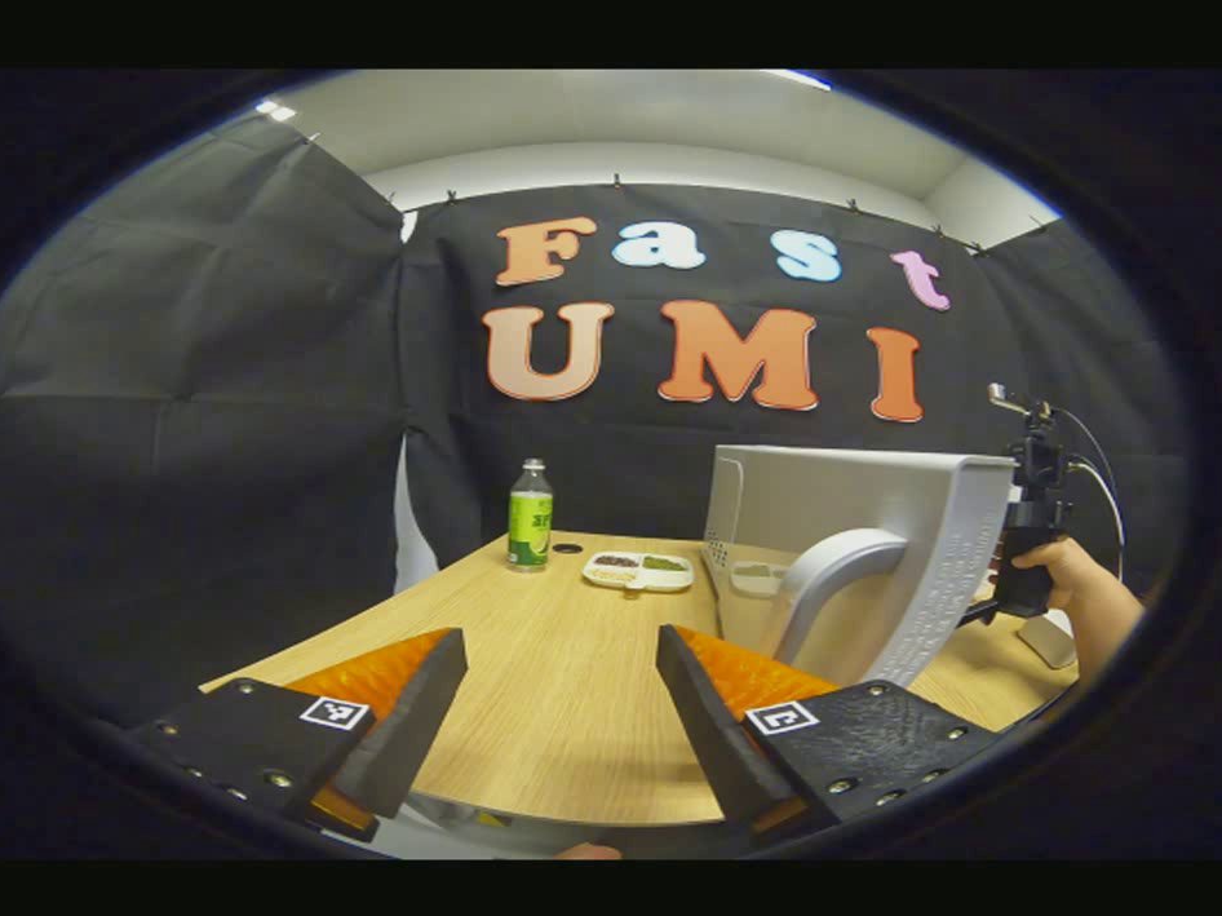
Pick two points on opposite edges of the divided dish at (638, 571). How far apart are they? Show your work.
Actual span ≈ 17.1 cm
Opposite edges: (581, 568), (694, 575)
Span in the image = √((694 − 581)² + (575 − 568)²) = 113 px
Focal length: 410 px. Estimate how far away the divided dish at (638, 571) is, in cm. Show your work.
Depth = focal length × actual span / span in the image = 410 × 17.1 / 113 = 62.0 cm
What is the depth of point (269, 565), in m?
0.686
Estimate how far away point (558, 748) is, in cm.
21.3
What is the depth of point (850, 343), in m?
0.815
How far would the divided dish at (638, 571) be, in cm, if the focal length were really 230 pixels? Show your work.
Depth = focal length × actual span / span in the image = 230 × 17.1 / 113 = 34.8 cm
